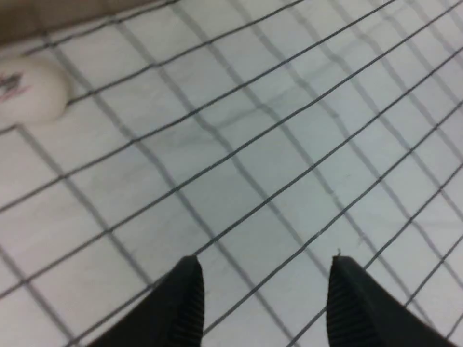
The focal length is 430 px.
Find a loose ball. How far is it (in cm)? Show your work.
Position in the image: (26, 88)
Edge pixels: (20, 58), (33, 123)
Span in pixels = sqrt((33 - 20)^2 + (123 - 58)^2) = 66 px
Actual span: about 3.5 cm
Distance = focal length * actual span / span in pixels = 430 * 3.5 / 66 = 22.8 cm
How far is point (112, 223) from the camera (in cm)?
24.8
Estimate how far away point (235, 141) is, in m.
0.300
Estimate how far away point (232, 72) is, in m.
0.330
